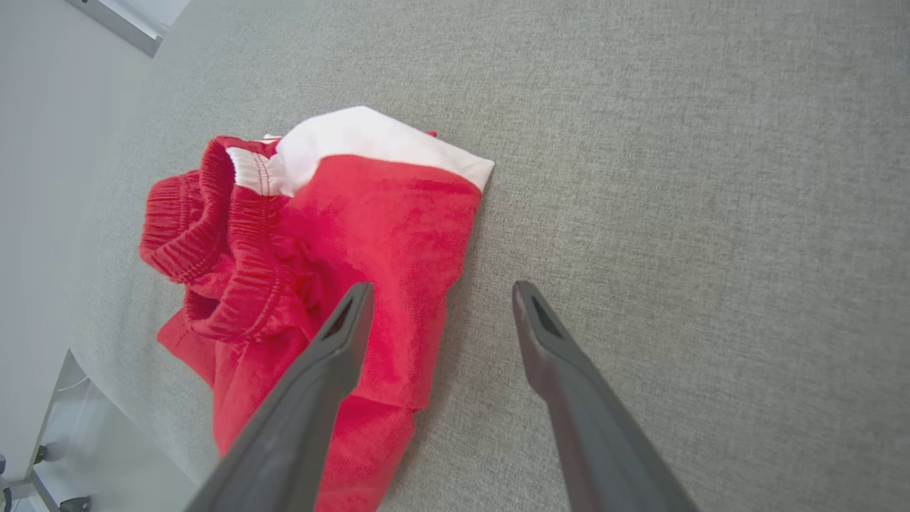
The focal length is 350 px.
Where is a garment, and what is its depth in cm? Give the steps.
Position in the image: (333, 249)
Edge pixels: (140, 255), (440, 336)
Size in pixels = √((440 - 140)² + (336 - 255)²) = 311 px
Real size ≈ 13.6 cm
Distance from the camera = focal length × real size / size in pixels = 350 × 13.6 / 311 = 15.3 cm
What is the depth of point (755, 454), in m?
0.10
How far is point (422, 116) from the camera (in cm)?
18.3
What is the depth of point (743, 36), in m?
0.13
